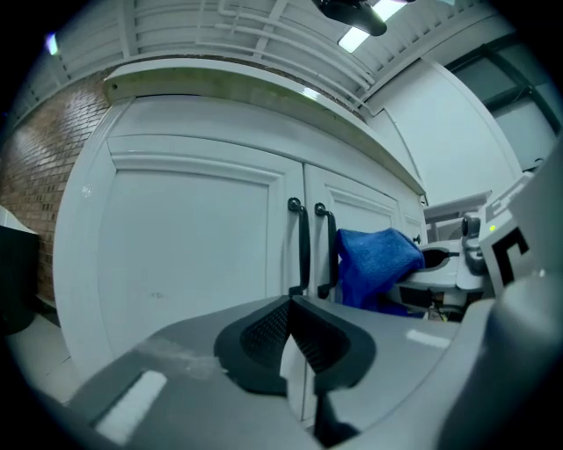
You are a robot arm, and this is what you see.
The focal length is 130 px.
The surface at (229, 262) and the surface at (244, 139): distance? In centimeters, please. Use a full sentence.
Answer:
Going straight from the surface at (229, 262) to the surface at (244, 139) covers 15.1 centimetres.
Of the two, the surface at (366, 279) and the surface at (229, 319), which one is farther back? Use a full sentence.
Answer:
As for the surface at (366, 279) and the surface at (229, 319), the farther away is the surface at (366, 279).
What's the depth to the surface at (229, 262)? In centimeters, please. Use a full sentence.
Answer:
Measured from the camera, the surface at (229, 262) is 12.5 centimetres away.
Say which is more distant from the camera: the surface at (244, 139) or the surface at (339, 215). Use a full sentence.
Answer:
In terms of distance to the camera, between the surface at (244, 139) and the surface at (339, 215) the larger belongs to the surface at (339, 215).
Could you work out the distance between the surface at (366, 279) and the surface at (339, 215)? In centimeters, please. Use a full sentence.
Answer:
The actual distance between the surface at (366, 279) and the surface at (339, 215) is close to 11.9 centimetres.
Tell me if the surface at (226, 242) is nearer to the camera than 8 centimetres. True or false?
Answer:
false
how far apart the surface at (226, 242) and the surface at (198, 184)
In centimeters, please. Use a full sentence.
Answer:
The 3D distance between the surface at (226, 242) and the surface at (198, 184) comes to 7.0 centimetres.
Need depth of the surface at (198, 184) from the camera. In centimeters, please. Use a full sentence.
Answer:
In this image, the depth of the surface at (198, 184) is roughly 12.3 centimetres.
